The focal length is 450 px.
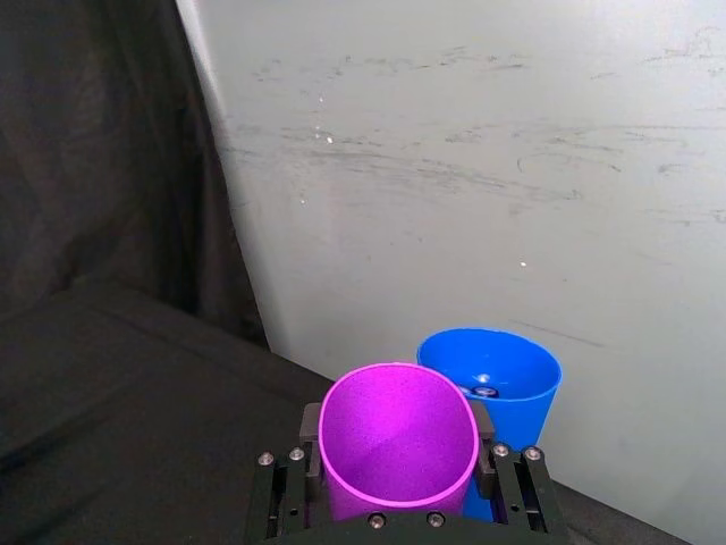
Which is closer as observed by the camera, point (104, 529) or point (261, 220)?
point (104, 529)

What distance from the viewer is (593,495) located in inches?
26.26

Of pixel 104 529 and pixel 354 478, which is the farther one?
pixel 104 529

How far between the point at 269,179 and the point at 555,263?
531 mm

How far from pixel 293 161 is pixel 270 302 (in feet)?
1.204

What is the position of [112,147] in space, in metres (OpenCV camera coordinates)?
(-0.402, -0.204, 0.715)

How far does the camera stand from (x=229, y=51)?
0.763 metres

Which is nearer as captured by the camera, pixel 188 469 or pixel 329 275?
pixel 188 469

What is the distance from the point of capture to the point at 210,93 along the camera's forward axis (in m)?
0.830

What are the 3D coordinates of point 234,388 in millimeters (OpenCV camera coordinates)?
(-135, 123, 472)

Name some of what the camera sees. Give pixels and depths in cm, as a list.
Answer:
- purple cup (397, 436): 17.1 cm

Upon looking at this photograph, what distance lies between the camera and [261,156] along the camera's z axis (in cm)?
82.4

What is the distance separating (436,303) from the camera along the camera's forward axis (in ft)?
2.303

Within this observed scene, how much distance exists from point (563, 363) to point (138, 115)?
75.7 cm

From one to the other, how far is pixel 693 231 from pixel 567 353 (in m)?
0.218

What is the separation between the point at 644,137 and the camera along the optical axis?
436mm

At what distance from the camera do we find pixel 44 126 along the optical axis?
0.651 meters

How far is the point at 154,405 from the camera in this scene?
45.9 cm
